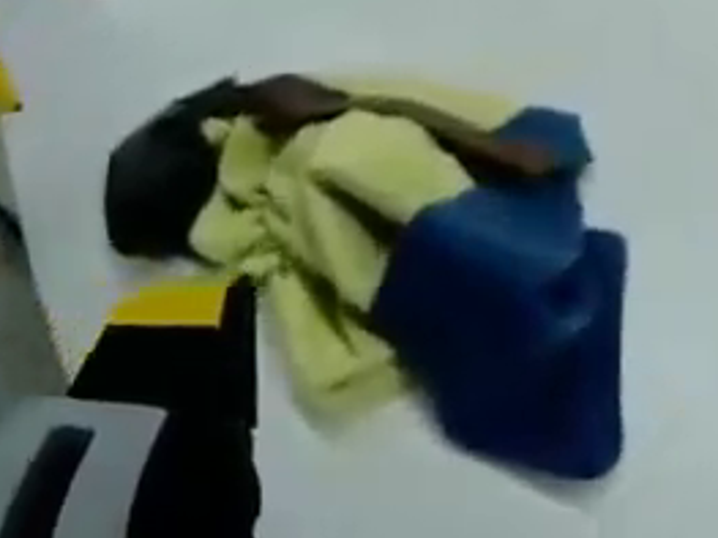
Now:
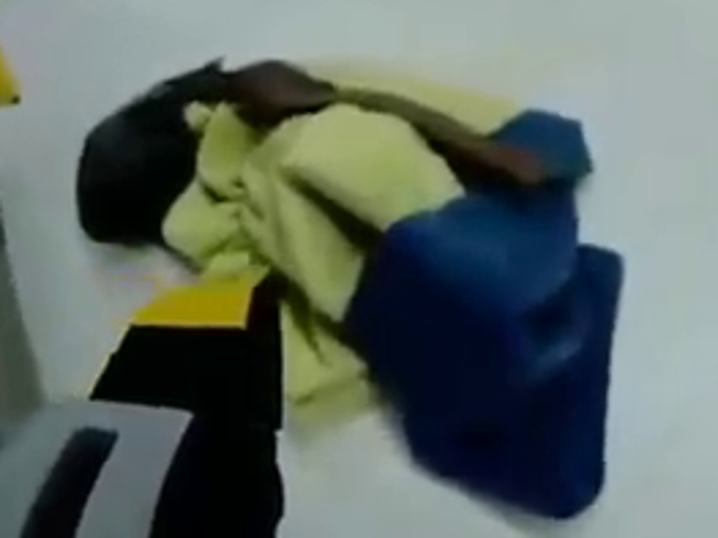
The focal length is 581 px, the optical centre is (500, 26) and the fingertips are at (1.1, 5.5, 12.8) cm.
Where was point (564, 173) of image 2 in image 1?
[566, 163]
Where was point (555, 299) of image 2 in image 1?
[565, 278]
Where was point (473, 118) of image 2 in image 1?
[478, 117]
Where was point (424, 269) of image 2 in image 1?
[445, 257]
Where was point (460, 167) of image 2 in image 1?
[469, 163]
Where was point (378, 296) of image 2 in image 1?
[402, 286]
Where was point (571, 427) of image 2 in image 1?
[588, 396]
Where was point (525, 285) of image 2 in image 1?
[537, 267]
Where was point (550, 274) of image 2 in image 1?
[559, 256]
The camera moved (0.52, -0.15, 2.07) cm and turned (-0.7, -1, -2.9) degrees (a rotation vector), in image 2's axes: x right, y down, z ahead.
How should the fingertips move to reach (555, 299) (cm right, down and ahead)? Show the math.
In image 1: (565, 278)
Lens distortion: too large to triangulate
Estimated depth ≈ 19.2 cm
Right of the camera ≈ 2.0 cm
Down from the camera ≈ 9.8 cm
Offset = (right, down, depth) − fingertips = (2.0, 9.8, 19.2) − (1.1, 5.5, 12.8) = (0.9, 4.3, 6.4) cm
Between the fingers? no
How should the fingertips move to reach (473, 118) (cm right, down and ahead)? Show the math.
In image 1: (478, 117)
Lens distortion: small
Corrected for the turn = (478, 117) rotated by (0.7, 1, 2.9) degrees = (484, 109)
Shift in x = 484 − 473 = 11 px
Pixels from centre = 484 − 500 = -16 px
Depth = (focal length × move right − pixels from centre × move ahead) / shift = (581 × 0.52 − (-16) × 2.07) / 11 = (302.12 − (-33.12)) / 11 = 335.24 / 11 = 30.5 cm
Right of the camera = (x − centre x) × depth / focal length = (473 − 500) × 30.5 / 581 = -1.4 cm
Down from the camera = (y − centre y) × depth / focal length = (118 − 26) × 30.5 / 581 = 4.8 cm
Offset = (right, down, depth) − fingertips = (-1.4, 4.8, 30.5) − (1.1, 5.5, 12.8) = (-2.5, -0.7, 17.7) cm
Between the fingers? no
